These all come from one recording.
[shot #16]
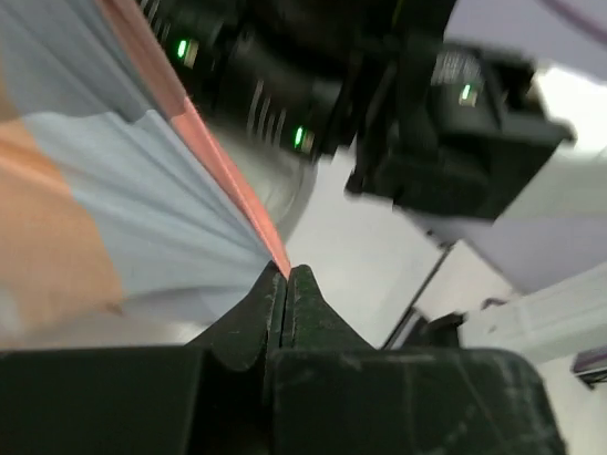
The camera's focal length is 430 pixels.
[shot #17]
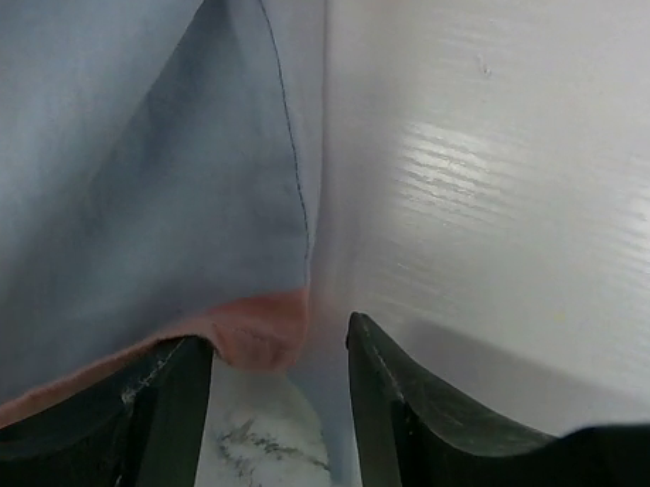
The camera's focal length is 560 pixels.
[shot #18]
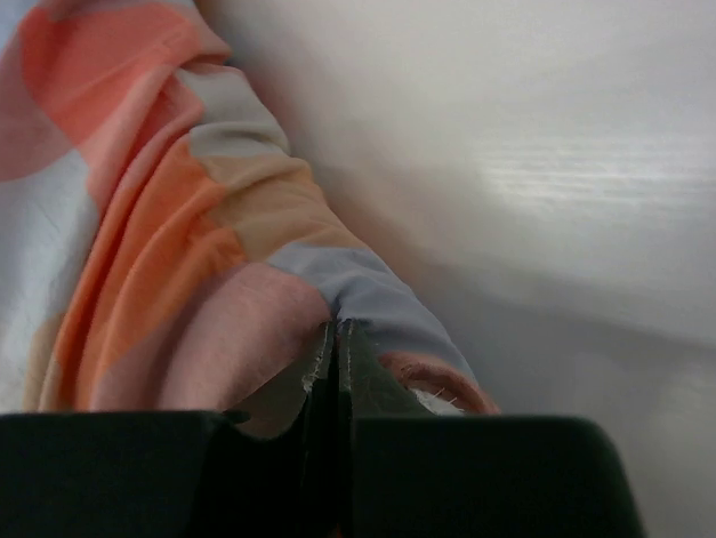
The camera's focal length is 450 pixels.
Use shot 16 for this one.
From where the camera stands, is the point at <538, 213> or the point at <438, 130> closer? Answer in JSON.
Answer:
{"estimate": "point at <438, 130>"}
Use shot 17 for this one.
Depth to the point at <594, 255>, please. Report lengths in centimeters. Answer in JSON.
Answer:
{"estimate_cm": 15.0}
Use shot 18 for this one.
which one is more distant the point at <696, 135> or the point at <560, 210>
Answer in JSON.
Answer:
{"estimate": "point at <560, 210>"}
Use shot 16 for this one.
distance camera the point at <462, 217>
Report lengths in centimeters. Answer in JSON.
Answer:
{"estimate_cm": 19.0}
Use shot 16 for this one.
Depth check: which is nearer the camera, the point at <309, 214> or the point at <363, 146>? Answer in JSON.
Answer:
{"estimate": "point at <363, 146>"}
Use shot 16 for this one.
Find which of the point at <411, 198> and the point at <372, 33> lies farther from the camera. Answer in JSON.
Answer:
{"estimate": "point at <411, 198>"}
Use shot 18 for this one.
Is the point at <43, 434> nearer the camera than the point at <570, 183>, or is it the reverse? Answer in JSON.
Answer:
{"estimate": "point at <43, 434>"}
